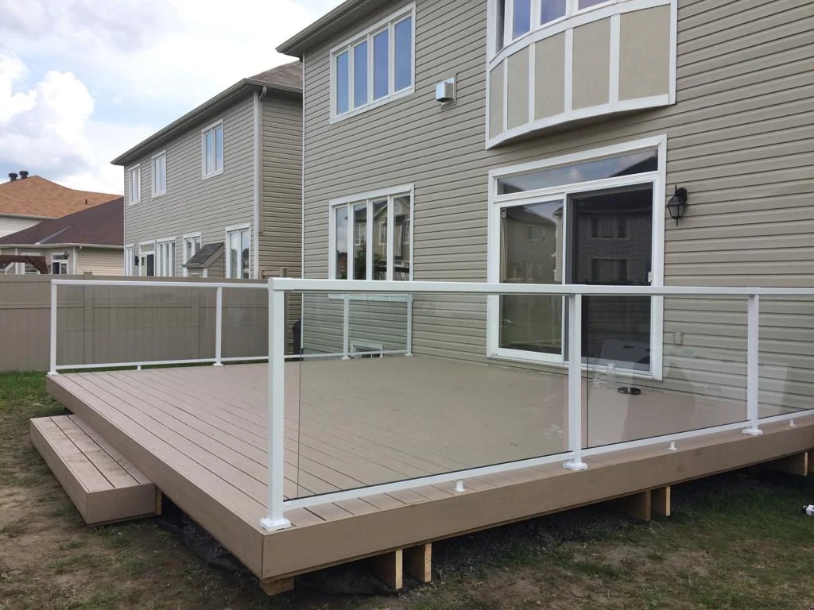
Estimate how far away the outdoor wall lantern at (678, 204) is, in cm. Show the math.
Opposite edges: (685, 188), (671, 219)
True size ≈ 28.2 cm
Size in pixels = sqrt((685 - 671)^2 + (219 - 188)^2) = 34 px
Focal length ≈ 660 px
Distance from the camera = focal length * true size / size in pixels = 660 * 28.2 / 34 = 547.4 cm
